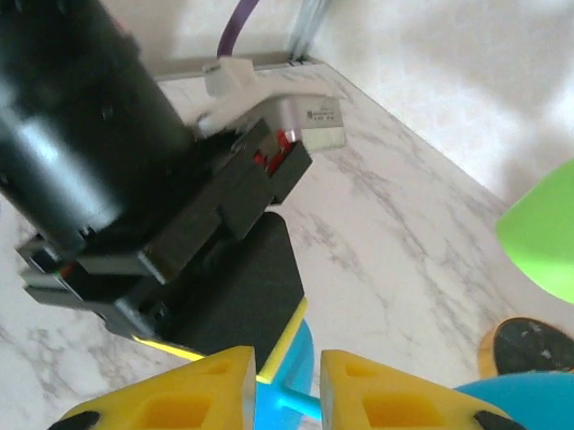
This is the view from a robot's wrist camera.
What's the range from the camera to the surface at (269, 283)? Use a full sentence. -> Along the camera's viewing axis, the surface at (269, 283) is 14.8 centimeters out.
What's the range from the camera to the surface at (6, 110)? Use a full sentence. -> Along the camera's viewing axis, the surface at (6, 110) is 9.8 centimeters out.
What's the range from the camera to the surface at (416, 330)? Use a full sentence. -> Along the camera's viewing axis, the surface at (416, 330) is 41.4 centimeters out.
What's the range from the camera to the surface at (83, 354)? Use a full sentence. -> Along the camera's viewing axis, the surface at (83, 354) is 29.6 centimeters out.
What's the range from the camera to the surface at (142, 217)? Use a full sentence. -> Along the camera's viewing axis, the surface at (142, 217) is 11.2 centimeters out.
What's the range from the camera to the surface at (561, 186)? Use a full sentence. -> Along the camera's viewing axis, the surface at (561, 186) is 27.7 centimeters out.
